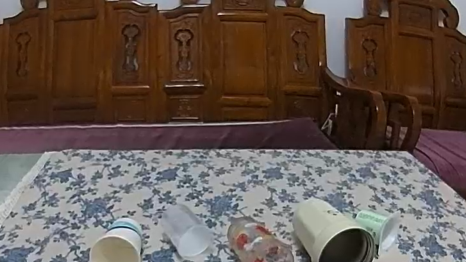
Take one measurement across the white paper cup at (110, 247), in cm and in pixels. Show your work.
Actual size ≈ 6.8 cm
Edges: (92, 246), (141, 251)
Apparent size = √((141 − 92)² + (251 − 246)²) = 49 px
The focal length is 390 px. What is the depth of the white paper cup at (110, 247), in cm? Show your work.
Depth = focal length × actual size ÷ apparent size = 390 × 6.8 ÷ 49 = 54.1 cm
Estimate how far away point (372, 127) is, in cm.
106.1
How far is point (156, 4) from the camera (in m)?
1.546
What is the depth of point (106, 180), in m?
0.827
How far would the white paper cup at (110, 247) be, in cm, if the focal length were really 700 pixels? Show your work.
Depth = focal length × actual size ÷ apparent size = 700 × 6.8 ÷ 49 = 97.1 cm
